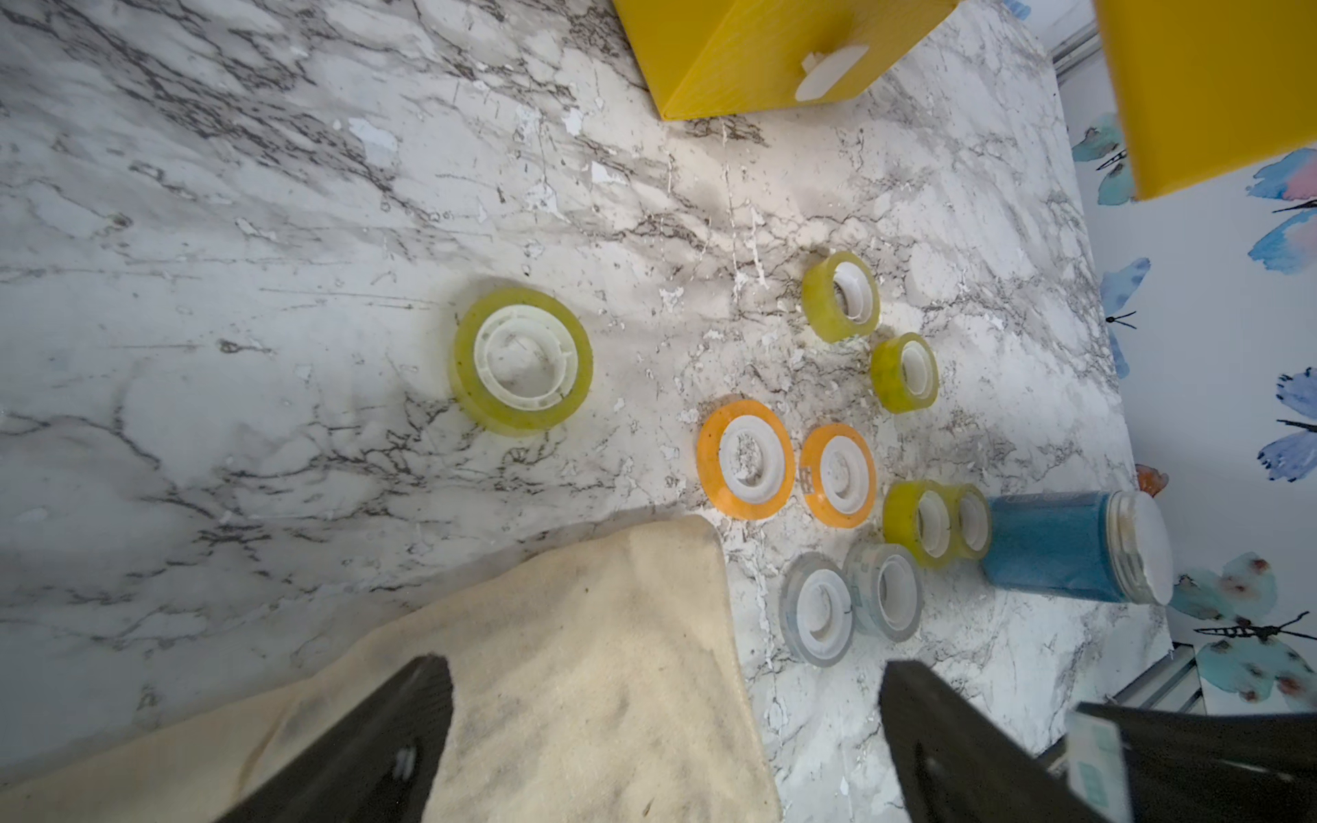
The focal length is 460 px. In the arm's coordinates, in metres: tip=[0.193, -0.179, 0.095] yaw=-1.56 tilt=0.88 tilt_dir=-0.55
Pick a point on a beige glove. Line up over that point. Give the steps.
Beige glove: pixel (568, 642)
Where the gripper would land: (546, 627)
Error right in the picture ~ 0.010 m
Error up in the picture ~ -0.006 m
Picture right, in the arm's axes = (cos(yaw), sin(yaw)) = (cos(-1.56), sin(-1.56)) = (0.011, -1.000)
Picture up, in the arm's axes = (-sin(yaw), cos(yaw)) = (1.000, 0.011)
Move = error right * picture right + error up * picture up = 0.010 * (0.011, -1.000) + (-0.006) * (1.000, 0.011) = (-0.006, -0.010) m
Goal = tip + move = (0.193, -0.179) + (-0.006, -0.010) = (0.187, -0.189) m
Distance to move = sqrt((-0.006)**2 + (-0.010)**2) = 0.012 m
Lined up before moving (within 0.02 m)? 0.012 < 0.02, so yes
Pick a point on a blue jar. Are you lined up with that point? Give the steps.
Blue jar: pixel (1070, 544)
Where the gripper would land: (546, 627)
Error right in the picture ~ 0.306 m
Error up in the picture ~ 0.024 m
Picture right, in the arm's axes = (cos(yaw), sin(yaw)) = (cos(-1.56), sin(-1.56)) = (0.011, -1.000)
Picture up, in the arm's axes = (-sin(yaw), cos(yaw)) = (1.000, 0.011)
Move = error right * picture right + error up * picture up = 0.306 * (0.011, -1.000) + 0.024 * (1.000, 0.011) = (0.027, -0.306) m
Goal = tip + move = (0.193, -0.179) + (0.027, -0.306) = (0.220, -0.485) m
Distance to move = sqrt(0.027**2 + (-0.306)**2) = 0.307 m
Lined up (within 0.02 m)? 0.307 >= 0.02, so no
